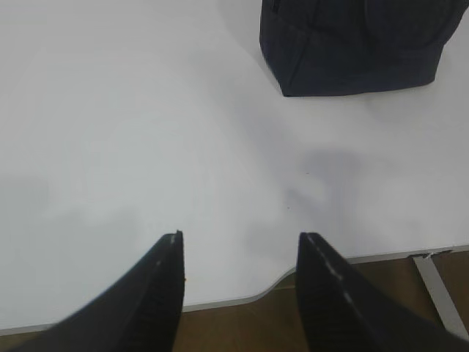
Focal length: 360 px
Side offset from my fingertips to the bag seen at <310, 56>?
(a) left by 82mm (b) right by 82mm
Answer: b
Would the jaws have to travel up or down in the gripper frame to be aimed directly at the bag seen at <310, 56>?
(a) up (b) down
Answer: a
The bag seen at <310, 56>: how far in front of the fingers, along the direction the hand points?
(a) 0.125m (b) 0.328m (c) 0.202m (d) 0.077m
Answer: b
